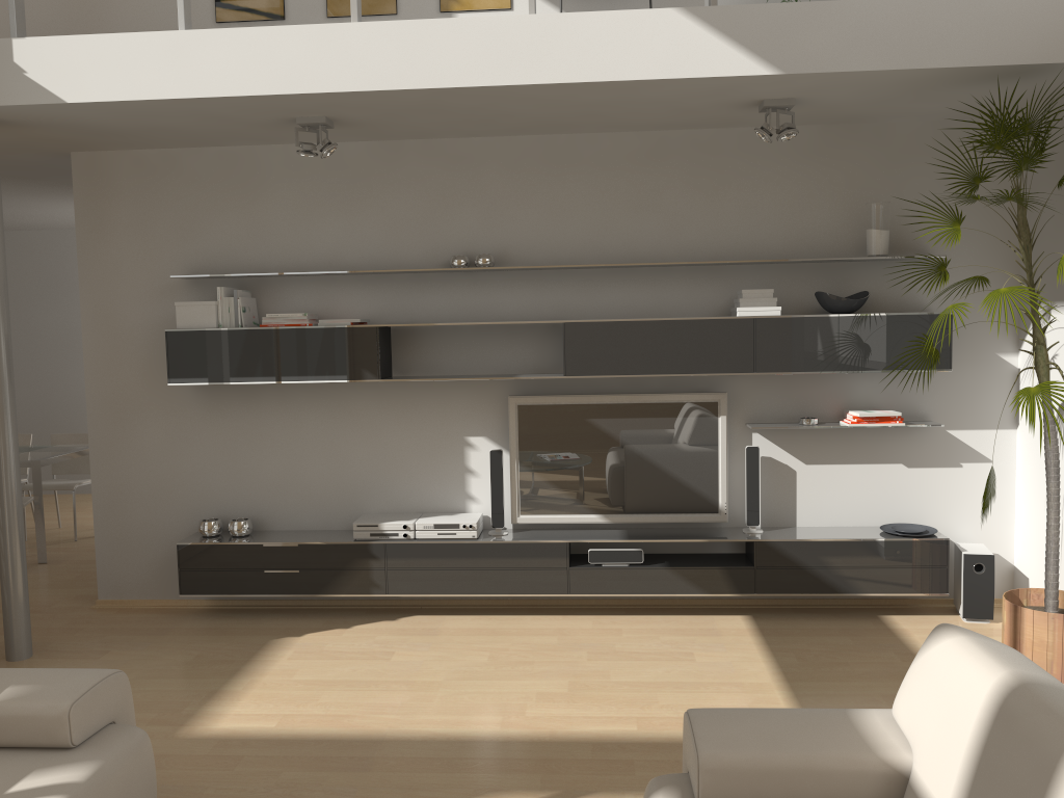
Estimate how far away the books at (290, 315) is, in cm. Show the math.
Endpoints: (263, 316), (316, 316)
Real size ~ 29.9 cm
Apparent size = 316 - 263 = 53 px
Focal length ~ 920 px
Distance = focal length * real size / apparent size = 920 * 29.9 / 53 = 519.0 cm
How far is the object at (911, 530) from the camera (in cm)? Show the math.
Endpoints: (887, 530), (930, 534)
Real size ~ 23.4 cm
Apparent size = sqrt((930 - 887)**2 + (534 - 530)**2) = 43 px
Distance = focal length * real size / apparent size = 920 * 23.4 / 43 = 500.7 cm
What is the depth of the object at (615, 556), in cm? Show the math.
Endpoints: (588, 557), (643, 557)
Real size ~ 30.8 cm
Apparent size = 643 - 588 = 55 px
Distance = focal length * real size / apparent size = 920 * 30.8 / 55 = 515.2 cm
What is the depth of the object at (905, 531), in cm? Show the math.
Endpoints: (879, 528), (936, 532)
Real size ~ 31.2 cm
Apparent size = sqrt((936 - 879)**2 + (532 - 528)**2) = 57 px
Distance = focal length * real size / apparent size = 920 * 31.2 / 57 = 503.6 cm
